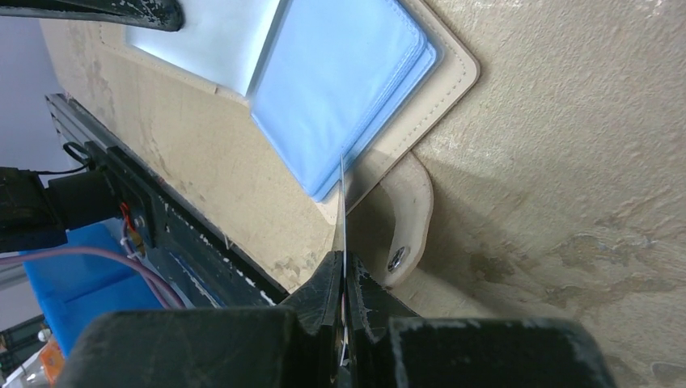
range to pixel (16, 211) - 34.0 centimeters
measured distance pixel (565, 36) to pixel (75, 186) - 47.9 centimeters
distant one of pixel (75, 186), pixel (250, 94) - Pixel (75, 186)
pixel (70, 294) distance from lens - 47.6 centimeters
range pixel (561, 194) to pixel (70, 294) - 59.6 centimeters
